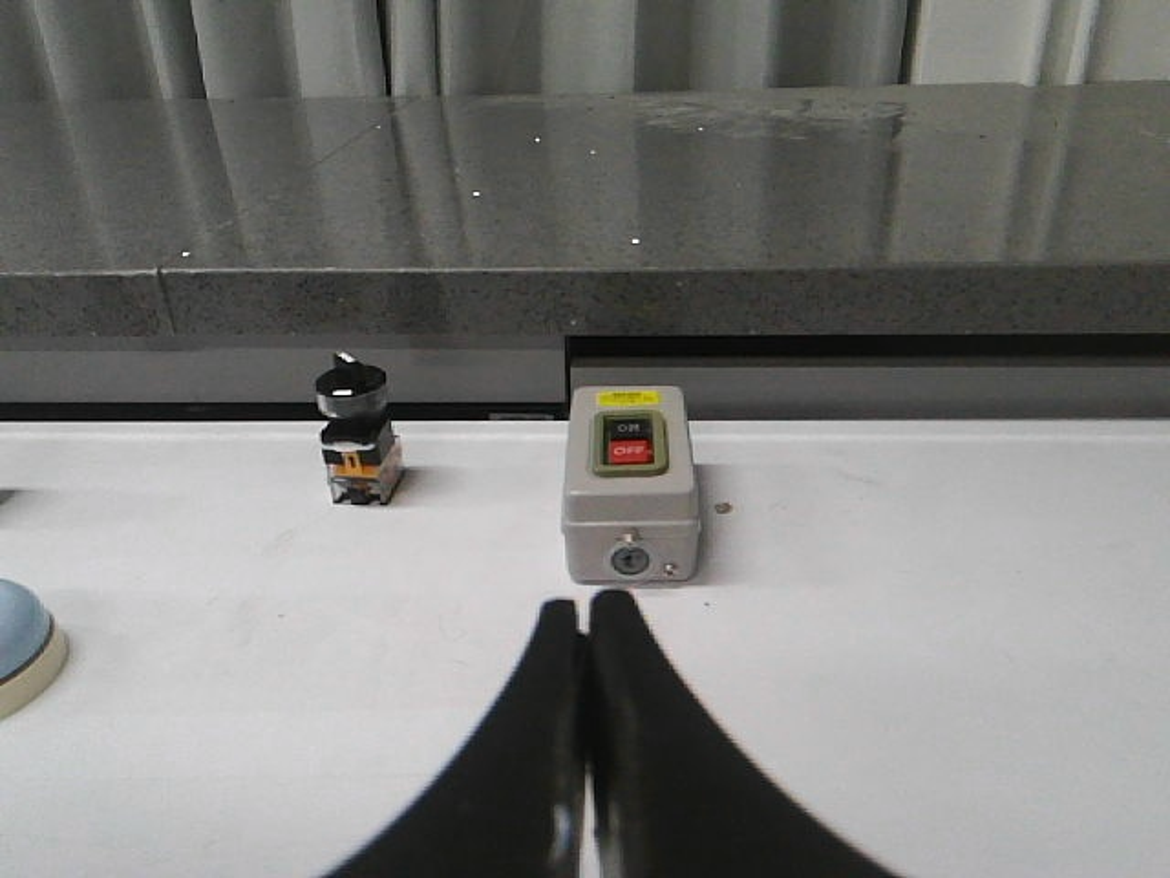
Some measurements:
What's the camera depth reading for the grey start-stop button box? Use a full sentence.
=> In camera coordinates, the grey start-stop button box has a depth of 381 millimeters.
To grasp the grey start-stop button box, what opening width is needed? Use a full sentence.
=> To fit around the grey start-stop button box, the fingers should spread 57 millimeters.
